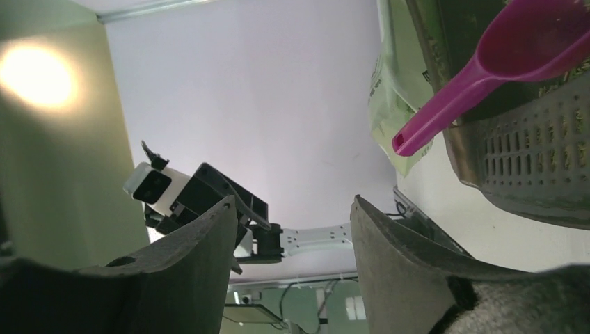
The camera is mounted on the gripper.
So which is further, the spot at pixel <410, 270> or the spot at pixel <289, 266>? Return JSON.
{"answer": "spot at pixel <289, 266>"}
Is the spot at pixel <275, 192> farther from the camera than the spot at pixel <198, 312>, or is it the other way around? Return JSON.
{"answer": "spot at pixel <275, 192>"}
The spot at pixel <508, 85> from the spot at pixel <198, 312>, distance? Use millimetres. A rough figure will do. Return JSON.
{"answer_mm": 308}
